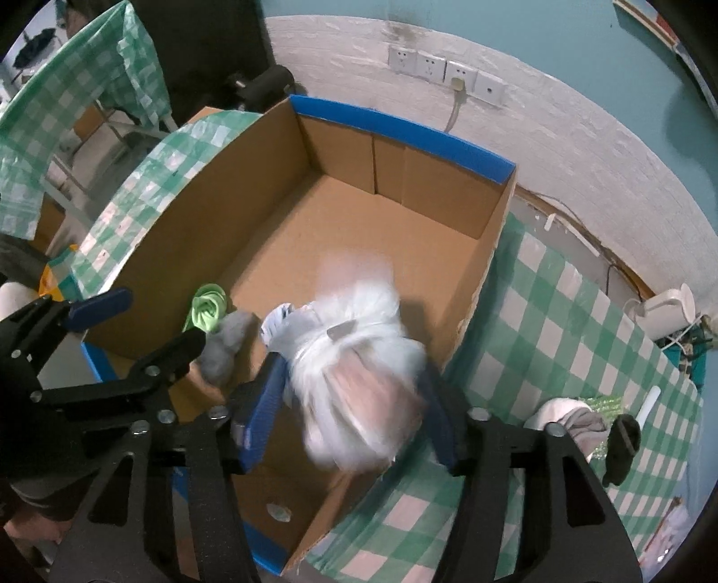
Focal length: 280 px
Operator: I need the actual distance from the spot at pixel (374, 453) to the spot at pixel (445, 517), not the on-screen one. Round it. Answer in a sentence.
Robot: The spot at pixel (374, 453) and the spot at pixel (445, 517) sit about 19 cm from each other.
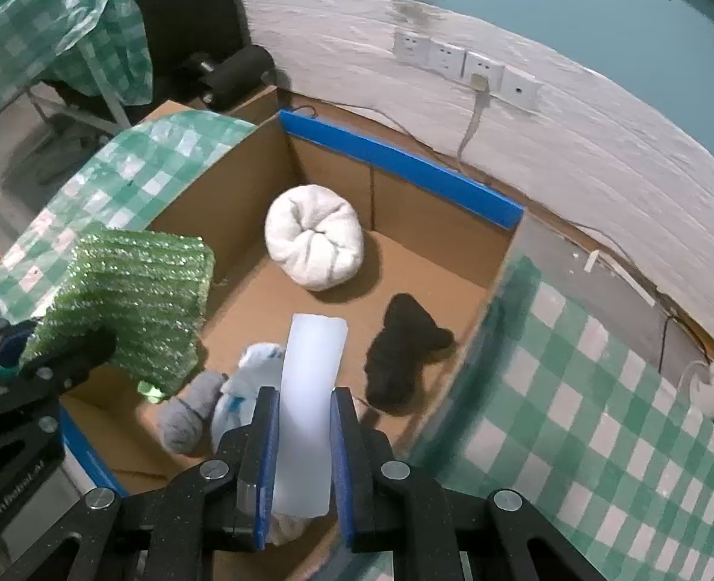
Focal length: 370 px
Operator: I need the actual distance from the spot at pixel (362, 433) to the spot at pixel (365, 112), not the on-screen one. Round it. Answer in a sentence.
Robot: The spot at pixel (362, 433) and the spot at pixel (365, 112) sit about 101 cm from each other.
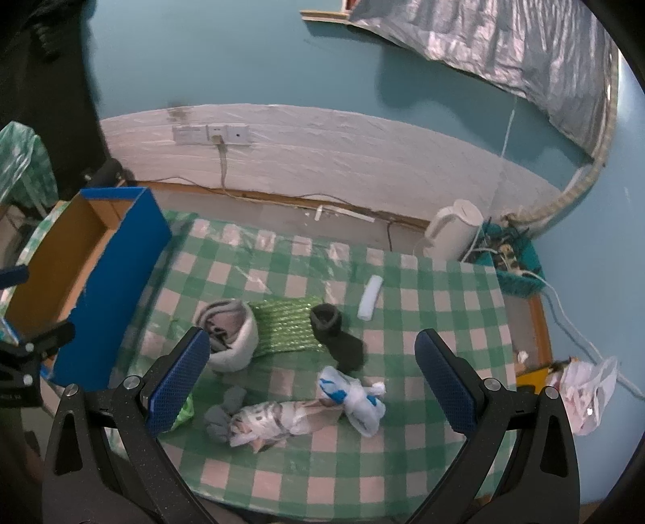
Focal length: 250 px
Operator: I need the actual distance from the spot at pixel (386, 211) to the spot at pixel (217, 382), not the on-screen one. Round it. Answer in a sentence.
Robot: The spot at pixel (386, 211) and the spot at pixel (217, 382) sit about 86 cm from each other.
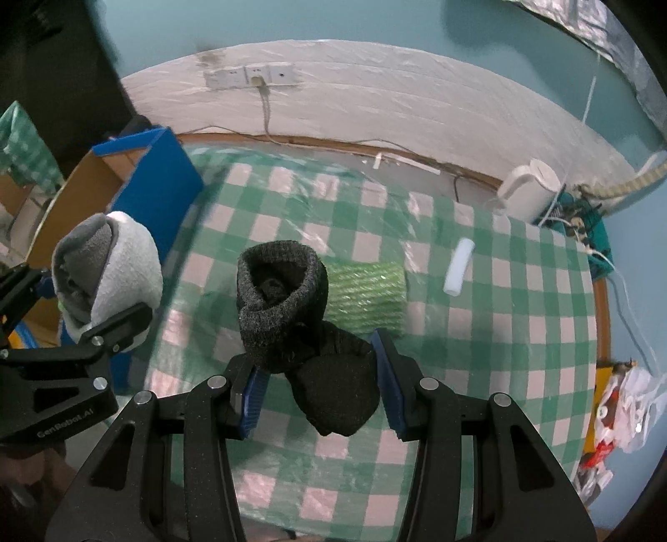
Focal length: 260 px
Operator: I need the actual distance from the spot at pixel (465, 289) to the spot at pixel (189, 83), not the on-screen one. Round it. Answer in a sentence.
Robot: The spot at pixel (465, 289) and the spot at pixel (189, 83) sit about 104 cm from each other.
